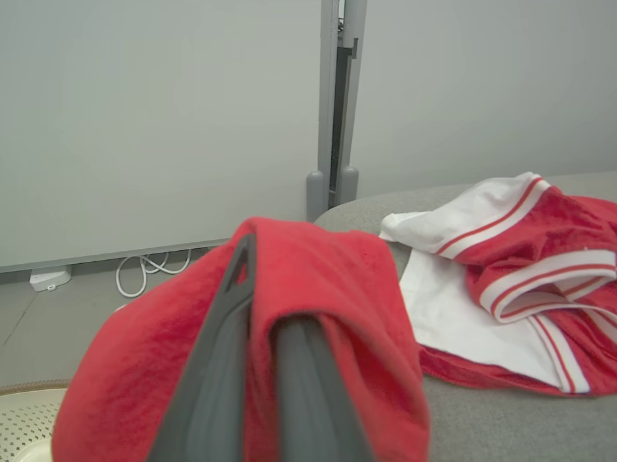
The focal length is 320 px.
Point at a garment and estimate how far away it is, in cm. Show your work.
Location: (543, 289)
Edge pixels: (532, 173), (532, 389)
Size in pixels = 389 − 173 = 216 px
Actual size ≈ 15.5 cm
Distance from the camera = focal length × actual size ÷ size in pixels = 320 × 15.5 ÷ 216 = 23.0 cm
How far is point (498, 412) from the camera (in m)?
0.202
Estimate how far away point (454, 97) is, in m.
0.628
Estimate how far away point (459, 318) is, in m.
0.243
